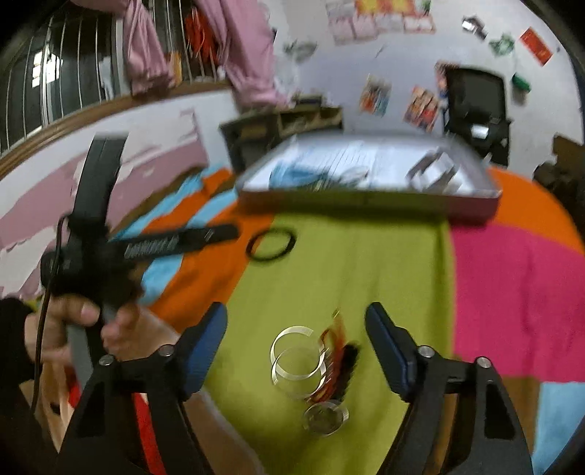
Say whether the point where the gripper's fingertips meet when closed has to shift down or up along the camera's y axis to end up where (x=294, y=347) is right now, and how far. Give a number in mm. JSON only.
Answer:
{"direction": "down", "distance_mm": 51}

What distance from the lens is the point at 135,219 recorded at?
2.434 ft

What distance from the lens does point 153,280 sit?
0.363m

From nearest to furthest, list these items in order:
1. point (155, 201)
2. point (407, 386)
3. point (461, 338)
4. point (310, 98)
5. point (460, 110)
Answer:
point (407, 386) < point (461, 338) < point (155, 201) < point (460, 110) < point (310, 98)

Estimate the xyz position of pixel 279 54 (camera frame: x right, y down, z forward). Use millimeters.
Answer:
(-139, -1711, 1469)

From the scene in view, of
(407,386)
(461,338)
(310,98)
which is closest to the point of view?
(407,386)

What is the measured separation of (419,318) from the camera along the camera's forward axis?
0.165 metres

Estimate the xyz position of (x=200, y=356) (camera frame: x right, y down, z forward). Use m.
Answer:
(-0.038, 0.045, 0.077)

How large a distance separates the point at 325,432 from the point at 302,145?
494 mm

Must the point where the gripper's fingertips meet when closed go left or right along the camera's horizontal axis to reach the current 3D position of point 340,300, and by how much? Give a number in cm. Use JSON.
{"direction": "right", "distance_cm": 4.2}

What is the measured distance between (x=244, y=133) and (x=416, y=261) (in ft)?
3.980

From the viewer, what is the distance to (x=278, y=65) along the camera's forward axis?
4.922 feet

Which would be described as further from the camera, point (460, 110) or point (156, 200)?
point (460, 110)

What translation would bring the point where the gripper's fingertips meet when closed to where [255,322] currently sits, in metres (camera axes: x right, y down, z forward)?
(-0.037, 0.033, 0.064)

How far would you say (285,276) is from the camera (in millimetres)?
222

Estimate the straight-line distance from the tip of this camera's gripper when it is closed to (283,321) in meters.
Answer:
0.072

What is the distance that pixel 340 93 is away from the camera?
1736mm

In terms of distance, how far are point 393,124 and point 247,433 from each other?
7.217ft

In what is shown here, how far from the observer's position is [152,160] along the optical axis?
2.743 feet

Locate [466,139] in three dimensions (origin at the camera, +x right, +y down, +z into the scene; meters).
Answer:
(1.117, -0.689, 1.015)

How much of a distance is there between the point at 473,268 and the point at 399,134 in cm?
31.8

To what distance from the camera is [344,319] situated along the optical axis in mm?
193

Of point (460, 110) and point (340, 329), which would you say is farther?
point (460, 110)

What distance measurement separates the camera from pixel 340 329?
0.617 ft

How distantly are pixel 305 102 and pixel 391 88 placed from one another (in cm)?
85.8

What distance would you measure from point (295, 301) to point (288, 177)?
16.7 centimetres

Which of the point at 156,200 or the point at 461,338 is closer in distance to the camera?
the point at 461,338
